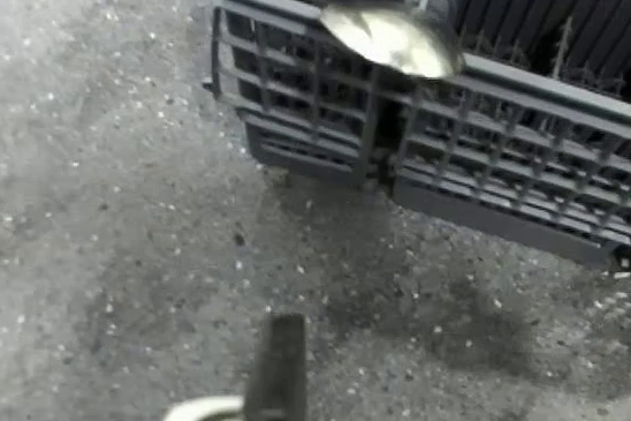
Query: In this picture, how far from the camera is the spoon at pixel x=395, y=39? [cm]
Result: 20.0
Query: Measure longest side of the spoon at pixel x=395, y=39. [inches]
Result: 1.4
